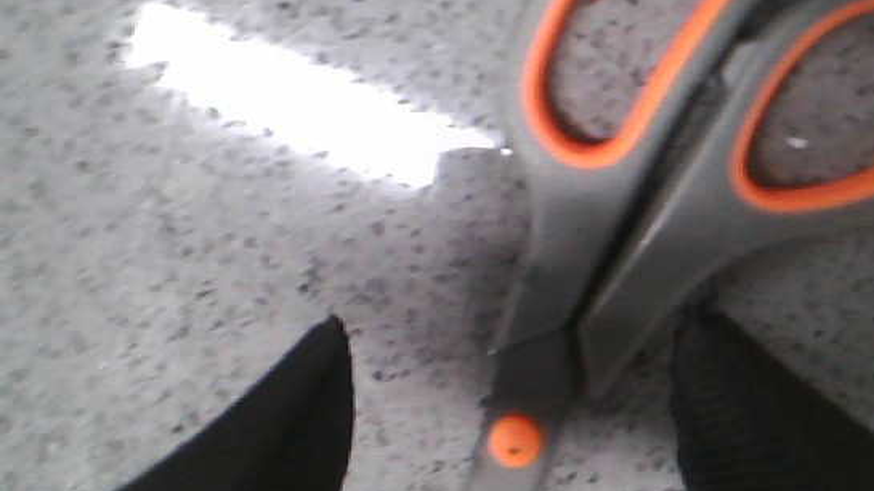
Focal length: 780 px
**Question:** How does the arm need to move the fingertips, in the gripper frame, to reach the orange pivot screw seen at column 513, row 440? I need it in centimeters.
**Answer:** 0.1 cm left; 2.9 cm down; 2.0 cm forward

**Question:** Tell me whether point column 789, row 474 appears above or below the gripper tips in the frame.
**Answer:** below

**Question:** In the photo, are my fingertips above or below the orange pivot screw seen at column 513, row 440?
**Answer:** above

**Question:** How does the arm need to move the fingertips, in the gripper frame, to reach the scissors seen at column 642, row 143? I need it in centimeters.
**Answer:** 2.1 cm right; 2.6 cm up; 2.9 cm forward

